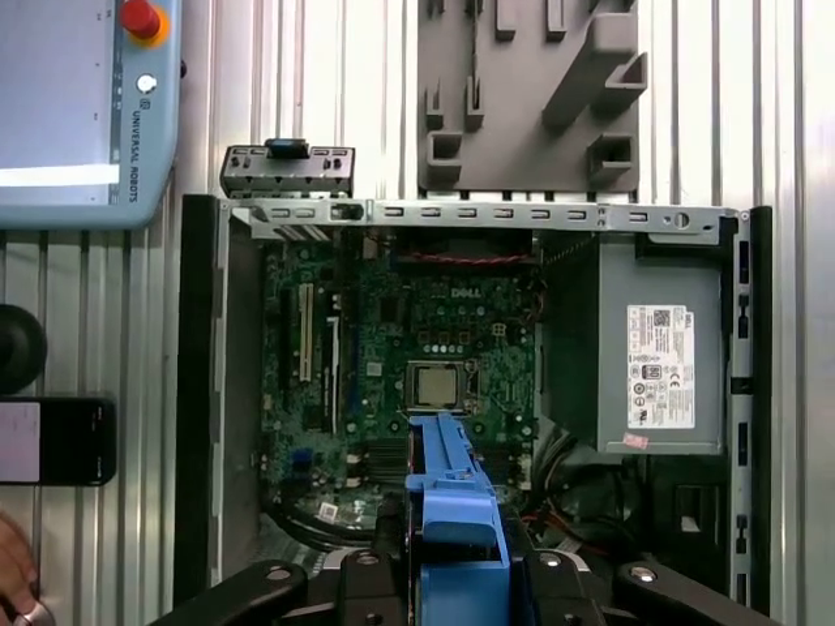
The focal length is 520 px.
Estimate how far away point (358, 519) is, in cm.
40.3
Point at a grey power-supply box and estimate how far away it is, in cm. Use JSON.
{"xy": [660, 352], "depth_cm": 32.3}
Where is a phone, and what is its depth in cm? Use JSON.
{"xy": [52, 444], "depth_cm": 46.3}
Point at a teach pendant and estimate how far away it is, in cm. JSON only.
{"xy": [80, 103], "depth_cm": 44.8}
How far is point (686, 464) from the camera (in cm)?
33.4
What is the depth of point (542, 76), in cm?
47.7
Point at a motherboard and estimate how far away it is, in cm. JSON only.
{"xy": [418, 338], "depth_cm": 45.5}
